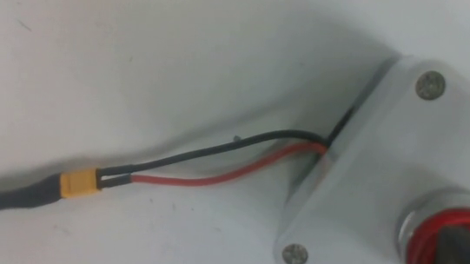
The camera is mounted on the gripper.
What depth would a depth sensor at the camera report for the red button?
(a) 12.6 centimetres
(b) 6.6 centimetres
-> a
What depth would a depth sensor at the camera report for the yellow connector?
(a) 76.5 centimetres
(b) 33.1 centimetres
(c) 50.4 centimetres
(d) 21.8 centimetres
-> d
Width of the yellow connector please.
(a) 4.4 centimetres
(b) 1.0 centimetres
(c) 2.1 centimetres
-> b
I need the length of the yellow connector.
-> 1.6 centimetres
